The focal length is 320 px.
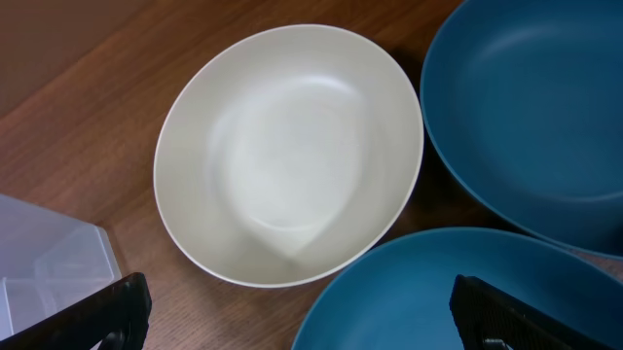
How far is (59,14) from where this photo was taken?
1.163 ft

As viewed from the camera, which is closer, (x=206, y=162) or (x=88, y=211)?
(x=206, y=162)

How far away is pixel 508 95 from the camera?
0.796 feet

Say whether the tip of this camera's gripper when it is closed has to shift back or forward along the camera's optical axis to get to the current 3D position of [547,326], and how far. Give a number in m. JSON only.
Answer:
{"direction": "back", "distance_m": 0.032}

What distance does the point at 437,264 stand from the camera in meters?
0.20

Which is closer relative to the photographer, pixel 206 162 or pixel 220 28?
pixel 206 162

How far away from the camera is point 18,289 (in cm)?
18.5

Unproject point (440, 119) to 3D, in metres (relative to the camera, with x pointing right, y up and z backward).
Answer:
(0.093, 0.039, -0.223)

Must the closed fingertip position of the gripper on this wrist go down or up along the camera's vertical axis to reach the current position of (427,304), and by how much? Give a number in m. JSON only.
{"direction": "down", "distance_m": 0.053}

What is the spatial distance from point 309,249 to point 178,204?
10.6 cm

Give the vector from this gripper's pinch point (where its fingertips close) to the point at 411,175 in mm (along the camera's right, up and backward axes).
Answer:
(64, 34, -102)

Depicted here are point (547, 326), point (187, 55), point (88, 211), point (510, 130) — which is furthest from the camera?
point (187, 55)

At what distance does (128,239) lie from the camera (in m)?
0.29

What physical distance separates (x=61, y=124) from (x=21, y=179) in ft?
0.24

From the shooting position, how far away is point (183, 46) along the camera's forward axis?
35.7 centimetres

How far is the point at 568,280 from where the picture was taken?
17.0 centimetres

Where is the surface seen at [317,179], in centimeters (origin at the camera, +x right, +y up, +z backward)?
(0.8, -0.5, -26.0)

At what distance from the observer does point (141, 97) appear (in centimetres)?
34.7

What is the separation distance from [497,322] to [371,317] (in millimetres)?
153

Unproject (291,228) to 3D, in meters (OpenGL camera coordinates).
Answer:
(-0.014, -0.044, -0.252)

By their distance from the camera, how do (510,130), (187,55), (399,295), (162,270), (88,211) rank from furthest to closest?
(187,55), (88,211), (162,270), (510,130), (399,295)

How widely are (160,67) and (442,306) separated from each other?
36.2 centimetres

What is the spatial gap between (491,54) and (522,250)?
163 millimetres

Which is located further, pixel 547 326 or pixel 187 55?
pixel 187 55

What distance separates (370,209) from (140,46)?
33.9cm

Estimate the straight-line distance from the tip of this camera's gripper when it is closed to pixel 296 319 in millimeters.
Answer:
152

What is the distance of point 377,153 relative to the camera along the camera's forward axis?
9.75 inches
